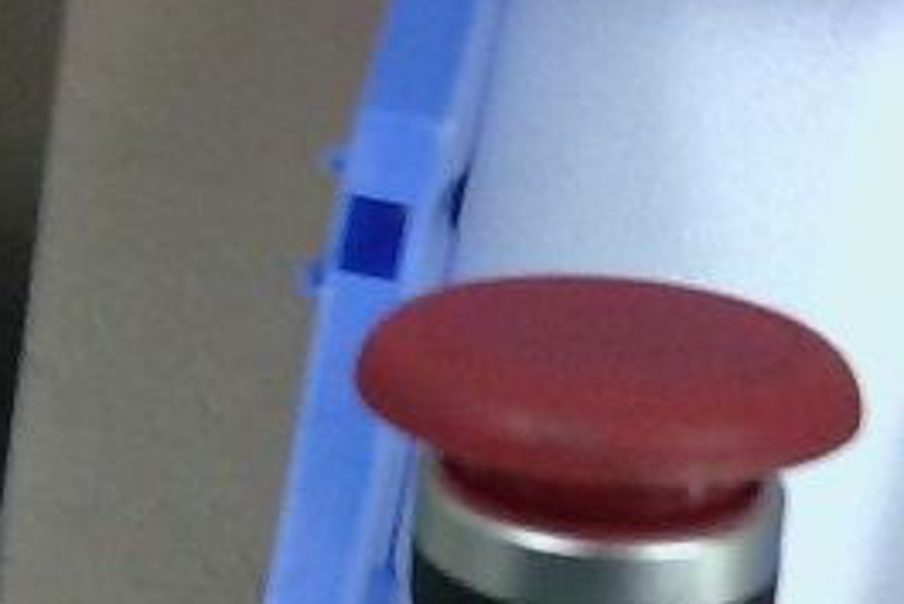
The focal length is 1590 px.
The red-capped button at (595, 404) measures 4.0 cm across.
